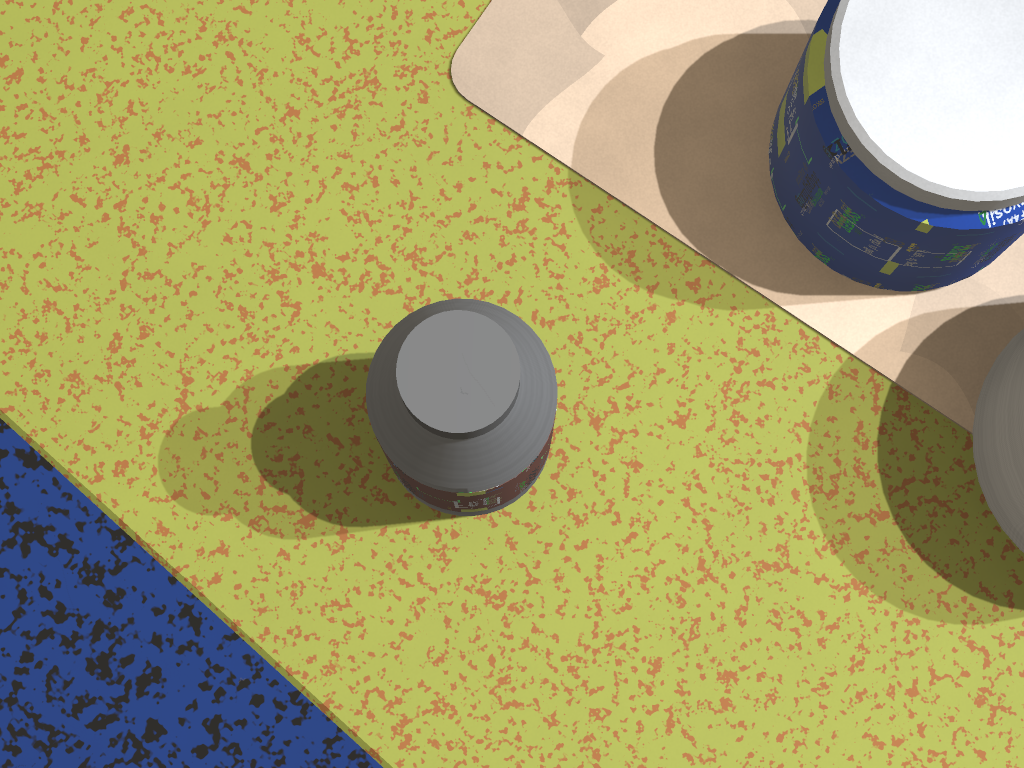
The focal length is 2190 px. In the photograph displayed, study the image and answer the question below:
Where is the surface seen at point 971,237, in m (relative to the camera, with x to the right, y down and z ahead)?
(0.120, -0.038, 0.573)

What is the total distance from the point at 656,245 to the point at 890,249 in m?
0.084

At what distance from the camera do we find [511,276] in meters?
0.656

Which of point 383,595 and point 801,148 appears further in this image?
point 383,595

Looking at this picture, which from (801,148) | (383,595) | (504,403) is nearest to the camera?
(504,403)

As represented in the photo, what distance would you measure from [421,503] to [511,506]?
2.7 centimetres

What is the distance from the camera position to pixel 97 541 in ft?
4.100

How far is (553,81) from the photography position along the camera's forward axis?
663mm

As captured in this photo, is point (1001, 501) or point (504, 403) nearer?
point (504, 403)

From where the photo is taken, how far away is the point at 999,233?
22.60 inches

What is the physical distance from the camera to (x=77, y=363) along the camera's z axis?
652 millimetres

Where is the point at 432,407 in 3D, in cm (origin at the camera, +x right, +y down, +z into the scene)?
(-1.9, 0.6, 52.7)

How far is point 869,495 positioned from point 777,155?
0.104 metres

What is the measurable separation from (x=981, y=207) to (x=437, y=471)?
152 millimetres

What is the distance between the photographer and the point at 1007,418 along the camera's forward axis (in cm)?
60.2

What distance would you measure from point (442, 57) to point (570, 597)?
168mm

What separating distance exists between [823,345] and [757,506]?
0.171ft

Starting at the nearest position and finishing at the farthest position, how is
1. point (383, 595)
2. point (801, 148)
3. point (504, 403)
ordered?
point (504, 403) → point (801, 148) → point (383, 595)

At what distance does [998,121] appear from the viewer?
546 millimetres

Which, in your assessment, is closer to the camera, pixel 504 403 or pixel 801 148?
pixel 504 403

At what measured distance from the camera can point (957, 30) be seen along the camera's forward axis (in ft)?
1.802

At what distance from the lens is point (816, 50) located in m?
0.567

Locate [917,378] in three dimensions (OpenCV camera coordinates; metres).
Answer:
(0.120, -0.002, 0.650)
